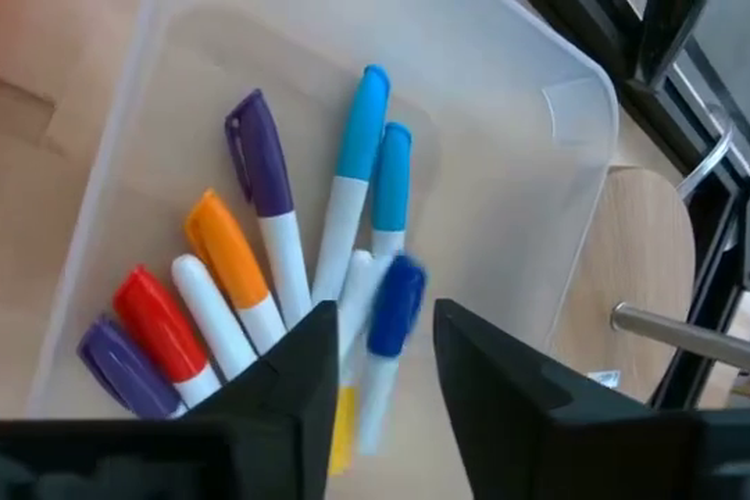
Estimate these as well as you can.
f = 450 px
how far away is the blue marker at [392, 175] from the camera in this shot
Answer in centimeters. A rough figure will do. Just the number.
16
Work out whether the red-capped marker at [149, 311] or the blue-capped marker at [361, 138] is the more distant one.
blue-capped marker
